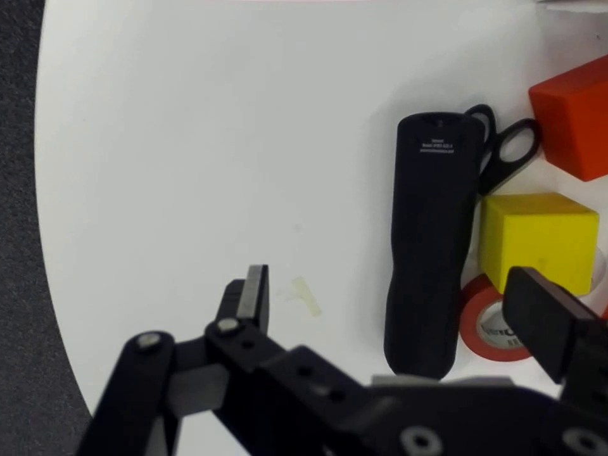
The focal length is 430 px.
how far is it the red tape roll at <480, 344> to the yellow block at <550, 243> 10.1 centimeters
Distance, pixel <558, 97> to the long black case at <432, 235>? 10.1 centimeters
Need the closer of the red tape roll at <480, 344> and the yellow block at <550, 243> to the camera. The yellow block
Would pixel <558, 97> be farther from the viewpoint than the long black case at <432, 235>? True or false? False
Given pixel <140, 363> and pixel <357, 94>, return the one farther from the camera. Pixel <357, 94>
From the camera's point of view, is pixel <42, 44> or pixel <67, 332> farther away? Pixel <67, 332>
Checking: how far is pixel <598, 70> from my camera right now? 23.2 centimeters
